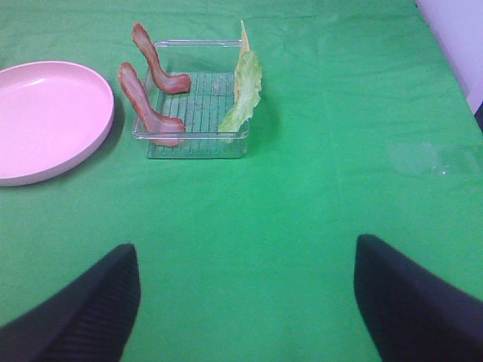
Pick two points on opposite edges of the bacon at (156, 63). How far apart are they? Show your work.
Physical size ≈ 9.7 cm
Edge pixels: (133, 38), (183, 92)
Apparent size = √((183 − 133)² + (92 − 38)²) = 74 px
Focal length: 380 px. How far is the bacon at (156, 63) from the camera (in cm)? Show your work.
Distance from the camera = focal length × physical size ÷ apparent size = 380 × 9.7 ÷ 74 = 49.8 cm
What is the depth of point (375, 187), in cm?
43.1
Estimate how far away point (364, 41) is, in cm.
61.8
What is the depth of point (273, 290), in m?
0.353
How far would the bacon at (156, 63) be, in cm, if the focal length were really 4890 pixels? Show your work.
Distance from the camera = focal length × physical size ÷ apparent size = 4890 × 9.7 ÷ 74 = 641.0 cm
